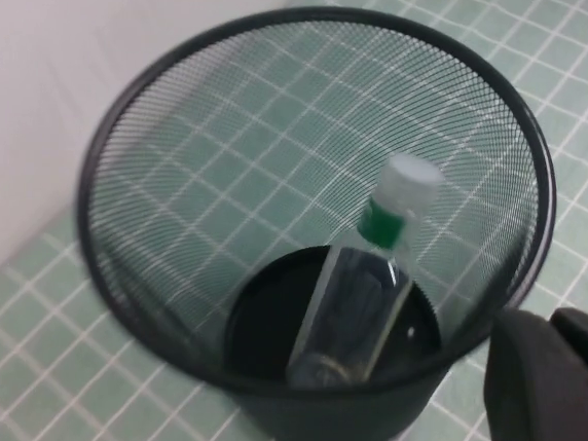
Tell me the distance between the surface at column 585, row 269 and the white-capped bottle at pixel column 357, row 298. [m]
0.254
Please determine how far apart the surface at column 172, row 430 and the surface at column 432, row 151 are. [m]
0.364
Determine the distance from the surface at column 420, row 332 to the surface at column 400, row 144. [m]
0.207
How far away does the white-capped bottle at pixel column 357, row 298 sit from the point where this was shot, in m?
0.414
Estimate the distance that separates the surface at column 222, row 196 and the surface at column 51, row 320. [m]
0.202
